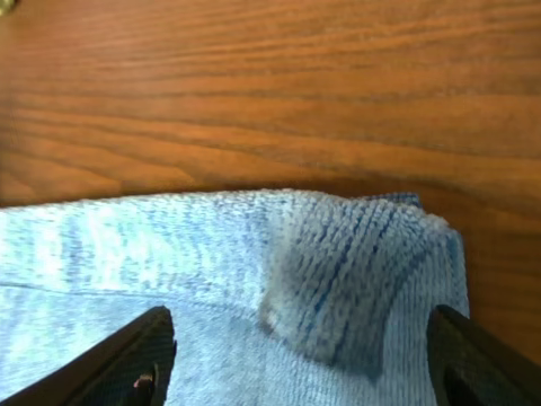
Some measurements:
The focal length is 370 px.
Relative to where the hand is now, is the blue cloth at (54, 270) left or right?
left
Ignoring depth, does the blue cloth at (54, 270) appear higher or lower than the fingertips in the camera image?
higher
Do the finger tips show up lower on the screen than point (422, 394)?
no
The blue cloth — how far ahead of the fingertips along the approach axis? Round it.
~3 inches
